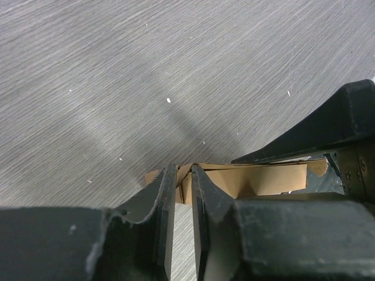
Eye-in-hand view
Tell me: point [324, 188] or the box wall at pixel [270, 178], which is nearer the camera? the box wall at pixel [270, 178]
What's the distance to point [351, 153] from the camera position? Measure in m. approx. 0.130 meters
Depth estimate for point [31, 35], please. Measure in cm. approx. 19.9 centimeters
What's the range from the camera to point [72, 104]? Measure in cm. approx. 20.9 centimeters
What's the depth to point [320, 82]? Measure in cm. approx. 36.1 centimeters
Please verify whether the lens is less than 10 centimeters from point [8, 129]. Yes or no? no
